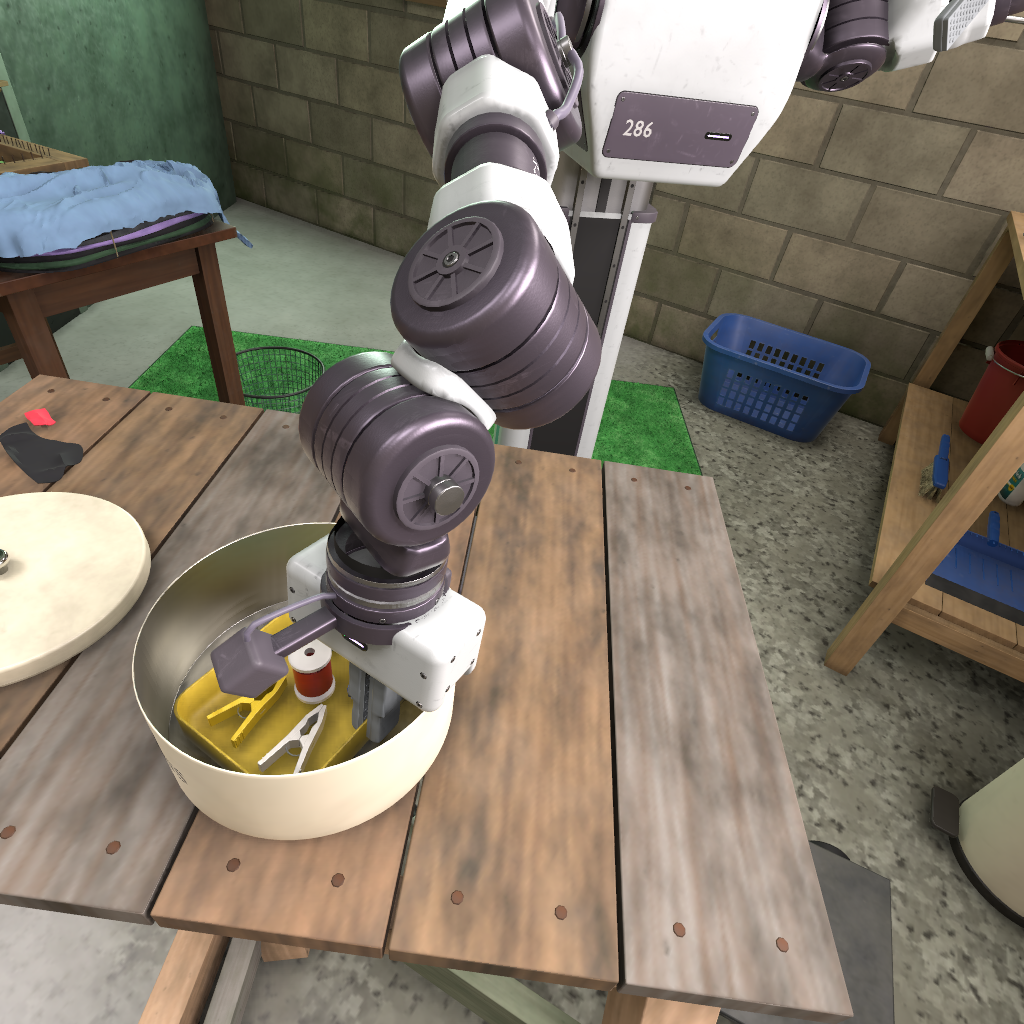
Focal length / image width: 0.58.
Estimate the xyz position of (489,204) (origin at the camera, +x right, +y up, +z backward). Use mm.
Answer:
(-9, 129, -257)

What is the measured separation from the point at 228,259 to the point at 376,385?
318.5 centimetres

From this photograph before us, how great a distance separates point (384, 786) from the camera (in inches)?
14.57

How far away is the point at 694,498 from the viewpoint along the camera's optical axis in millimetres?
685

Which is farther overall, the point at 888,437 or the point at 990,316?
the point at 888,437

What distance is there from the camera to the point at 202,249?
1206 mm

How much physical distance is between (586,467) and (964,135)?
2.09 metres

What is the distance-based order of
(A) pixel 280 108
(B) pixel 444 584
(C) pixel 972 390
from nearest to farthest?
(B) pixel 444 584 < (C) pixel 972 390 < (A) pixel 280 108

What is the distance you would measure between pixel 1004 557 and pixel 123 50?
3494mm

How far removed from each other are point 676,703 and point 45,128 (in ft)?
9.09

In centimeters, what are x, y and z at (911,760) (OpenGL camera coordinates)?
(87.0, -54.1, -133.5)

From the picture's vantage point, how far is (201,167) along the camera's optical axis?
123.70 inches

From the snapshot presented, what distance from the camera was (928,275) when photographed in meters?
2.12

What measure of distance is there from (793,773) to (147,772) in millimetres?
1264

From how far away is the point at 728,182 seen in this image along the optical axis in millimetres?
2289

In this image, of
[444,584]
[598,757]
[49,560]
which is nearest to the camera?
[444,584]

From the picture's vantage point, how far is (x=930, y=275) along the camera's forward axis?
212.1cm

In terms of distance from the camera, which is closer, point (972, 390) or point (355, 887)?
point (355, 887)

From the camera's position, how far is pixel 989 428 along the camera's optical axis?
1.89m

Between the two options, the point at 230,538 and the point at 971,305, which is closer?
the point at 230,538

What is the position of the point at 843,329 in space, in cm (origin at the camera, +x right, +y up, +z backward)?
(126.7, 69.8, -234.4)

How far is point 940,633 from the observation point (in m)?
1.34

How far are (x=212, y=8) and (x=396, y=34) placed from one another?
1161 mm
